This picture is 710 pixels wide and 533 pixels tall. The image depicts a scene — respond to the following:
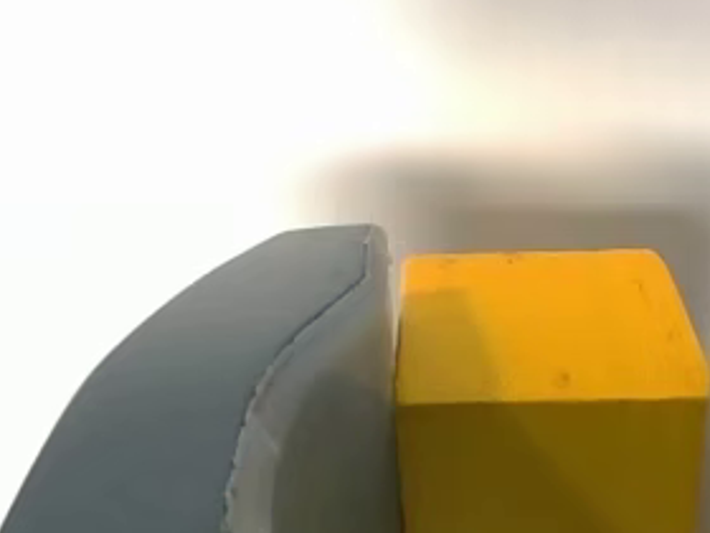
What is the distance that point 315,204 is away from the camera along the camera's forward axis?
196mm

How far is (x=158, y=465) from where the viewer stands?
0.271 feet

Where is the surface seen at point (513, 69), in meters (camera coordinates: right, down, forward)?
(0.029, -0.035, 0.180)

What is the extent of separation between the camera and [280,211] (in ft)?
0.648

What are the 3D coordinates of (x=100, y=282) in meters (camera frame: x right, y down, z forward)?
(-0.053, 0.004, 0.210)

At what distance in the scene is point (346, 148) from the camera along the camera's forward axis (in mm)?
190

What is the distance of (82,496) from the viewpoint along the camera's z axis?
0.265 feet

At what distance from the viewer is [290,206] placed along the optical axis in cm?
19.7

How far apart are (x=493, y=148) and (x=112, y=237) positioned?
7.9cm

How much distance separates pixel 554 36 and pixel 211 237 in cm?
7.7

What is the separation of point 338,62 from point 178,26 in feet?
0.097

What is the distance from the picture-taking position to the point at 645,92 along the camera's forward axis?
0.179m

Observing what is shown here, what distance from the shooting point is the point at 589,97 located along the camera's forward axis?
7.12 inches

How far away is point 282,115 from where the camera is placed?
7.40 inches

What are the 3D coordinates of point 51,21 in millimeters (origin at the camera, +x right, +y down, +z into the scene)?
(-55, -44, 184)

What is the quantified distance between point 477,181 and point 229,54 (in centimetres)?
5.2

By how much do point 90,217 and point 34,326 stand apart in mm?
31

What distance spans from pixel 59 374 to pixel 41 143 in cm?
5.5
